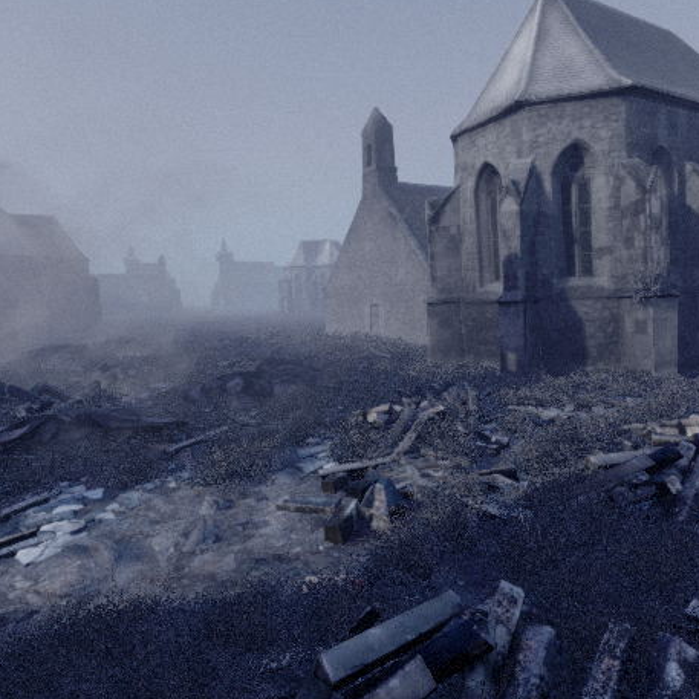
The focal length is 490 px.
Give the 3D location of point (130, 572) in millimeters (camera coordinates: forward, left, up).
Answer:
(5174, 2106, -2150)

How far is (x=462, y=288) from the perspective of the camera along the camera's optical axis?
15.3 meters

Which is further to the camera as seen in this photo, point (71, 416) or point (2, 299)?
point (2, 299)

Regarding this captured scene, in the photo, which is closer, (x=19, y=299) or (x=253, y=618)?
(x=253, y=618)

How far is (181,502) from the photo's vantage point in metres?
6.74

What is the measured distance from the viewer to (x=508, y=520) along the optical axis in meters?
4.94

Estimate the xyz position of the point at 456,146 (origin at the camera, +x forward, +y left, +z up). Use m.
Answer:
(14.91, -3.44, 6.52)

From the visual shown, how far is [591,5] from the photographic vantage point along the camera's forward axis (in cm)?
1473

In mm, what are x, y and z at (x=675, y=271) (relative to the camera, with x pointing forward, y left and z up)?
(13139, -9336, 2246)

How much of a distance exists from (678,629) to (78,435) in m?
8.79

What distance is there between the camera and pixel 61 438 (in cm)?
881

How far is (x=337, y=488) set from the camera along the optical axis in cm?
675

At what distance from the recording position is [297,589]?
180 inches

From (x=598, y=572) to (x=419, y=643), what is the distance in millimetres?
1581

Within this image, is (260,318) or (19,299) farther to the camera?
(260,318)

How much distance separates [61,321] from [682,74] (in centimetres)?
5471

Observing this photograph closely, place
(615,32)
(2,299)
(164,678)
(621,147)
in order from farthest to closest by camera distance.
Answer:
(2,299) → (615,32) → (621,147) → (164,678)

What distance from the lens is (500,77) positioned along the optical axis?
14.1 metres

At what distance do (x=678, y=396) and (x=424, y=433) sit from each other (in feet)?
17.3

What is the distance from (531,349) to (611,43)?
9715mm

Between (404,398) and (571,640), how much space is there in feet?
21.6

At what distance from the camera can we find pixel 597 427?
7.65 m

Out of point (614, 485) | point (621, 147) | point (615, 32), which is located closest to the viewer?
point (614, 485)
